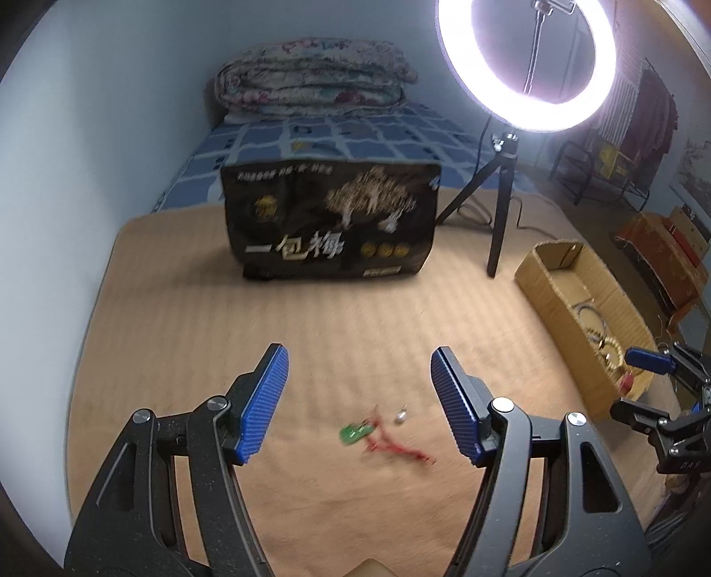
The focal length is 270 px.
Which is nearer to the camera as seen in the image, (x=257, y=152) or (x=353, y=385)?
(x=353, y=385)

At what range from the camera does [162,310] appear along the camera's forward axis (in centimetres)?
28.1

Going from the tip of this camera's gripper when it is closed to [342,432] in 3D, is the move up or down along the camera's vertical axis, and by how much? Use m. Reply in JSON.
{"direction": "down", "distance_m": 0.103}

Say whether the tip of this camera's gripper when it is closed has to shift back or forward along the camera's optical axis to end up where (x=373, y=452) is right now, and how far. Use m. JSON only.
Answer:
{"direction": "forward", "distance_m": 0.079}

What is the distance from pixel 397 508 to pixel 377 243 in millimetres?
279

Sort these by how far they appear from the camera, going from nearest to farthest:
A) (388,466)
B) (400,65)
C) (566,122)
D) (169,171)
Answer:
(388,466)
(566,122)
(169,171)
(400,65)

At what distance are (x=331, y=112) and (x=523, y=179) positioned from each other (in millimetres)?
712

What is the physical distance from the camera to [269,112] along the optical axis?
816mm

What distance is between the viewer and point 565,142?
145.8 cm

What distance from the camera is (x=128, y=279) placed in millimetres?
301

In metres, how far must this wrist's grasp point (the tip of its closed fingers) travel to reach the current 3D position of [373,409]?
0.139

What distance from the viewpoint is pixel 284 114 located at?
84.0 cm

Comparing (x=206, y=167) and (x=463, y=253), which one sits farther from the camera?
(x=206, y=167)

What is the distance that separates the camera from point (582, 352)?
0.238m

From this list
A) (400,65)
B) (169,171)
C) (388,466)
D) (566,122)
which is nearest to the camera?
(388,466)

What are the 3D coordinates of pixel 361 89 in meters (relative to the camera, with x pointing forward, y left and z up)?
(0.841, -0.016, 0.713)

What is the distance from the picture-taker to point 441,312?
32.1 centimetres

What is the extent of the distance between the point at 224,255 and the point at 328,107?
2.628 ft

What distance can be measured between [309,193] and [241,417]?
243 millimetres

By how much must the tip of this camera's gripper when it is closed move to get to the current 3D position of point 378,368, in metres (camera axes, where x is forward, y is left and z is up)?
(0.137, -0.022, -0.054)

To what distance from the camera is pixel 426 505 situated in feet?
0.571

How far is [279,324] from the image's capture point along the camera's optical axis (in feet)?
0.960

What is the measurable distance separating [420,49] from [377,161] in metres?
1.447

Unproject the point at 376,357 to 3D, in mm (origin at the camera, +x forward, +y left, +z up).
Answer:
(276, -20, -79)

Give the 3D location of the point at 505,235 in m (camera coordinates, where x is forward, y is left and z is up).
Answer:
(0.449, -0.276, 0.084)

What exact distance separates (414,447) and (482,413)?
0.182 metres

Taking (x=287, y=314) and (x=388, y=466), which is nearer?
(x=388, y=466)
